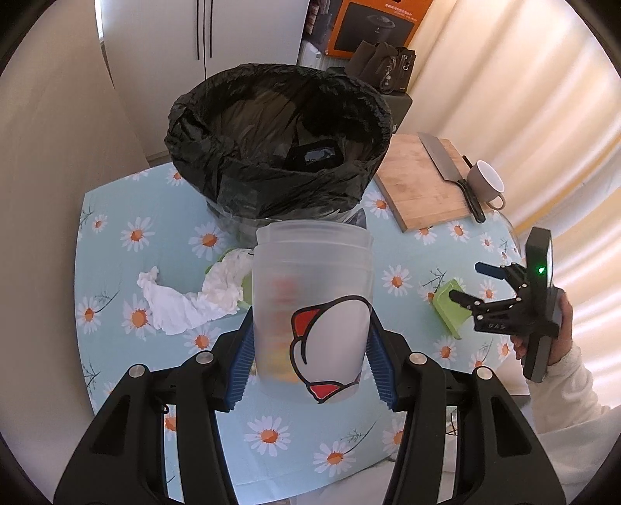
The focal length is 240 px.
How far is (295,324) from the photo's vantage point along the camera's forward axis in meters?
0.084

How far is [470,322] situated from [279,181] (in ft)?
1.382

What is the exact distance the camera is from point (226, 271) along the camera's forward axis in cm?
26.4

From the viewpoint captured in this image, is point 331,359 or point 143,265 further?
point 143,265

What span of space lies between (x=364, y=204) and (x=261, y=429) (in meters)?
0.395

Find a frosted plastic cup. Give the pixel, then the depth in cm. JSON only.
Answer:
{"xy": [312, 311], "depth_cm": 8.4}

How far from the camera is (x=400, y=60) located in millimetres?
714

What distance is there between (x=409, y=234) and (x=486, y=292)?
0.736 feet

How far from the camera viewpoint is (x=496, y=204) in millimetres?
461

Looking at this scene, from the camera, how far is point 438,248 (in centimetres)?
41.8

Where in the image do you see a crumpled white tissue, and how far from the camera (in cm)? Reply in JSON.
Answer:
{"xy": [190, 295], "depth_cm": 28.4}

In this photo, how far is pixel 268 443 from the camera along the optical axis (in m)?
0.238

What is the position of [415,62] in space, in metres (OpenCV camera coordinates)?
(0.506, -0.916, 0.791)

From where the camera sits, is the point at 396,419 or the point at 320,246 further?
the point at 396,419

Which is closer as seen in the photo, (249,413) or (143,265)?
(249,413)

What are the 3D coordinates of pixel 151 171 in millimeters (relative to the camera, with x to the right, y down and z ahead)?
(-304, -157, 368)

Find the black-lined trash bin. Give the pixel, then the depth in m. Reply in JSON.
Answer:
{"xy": [279, 144], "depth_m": 0.398}

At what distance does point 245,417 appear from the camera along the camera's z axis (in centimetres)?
24.8

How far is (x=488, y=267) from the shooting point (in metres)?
0.308

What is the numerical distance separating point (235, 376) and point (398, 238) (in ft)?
1.269
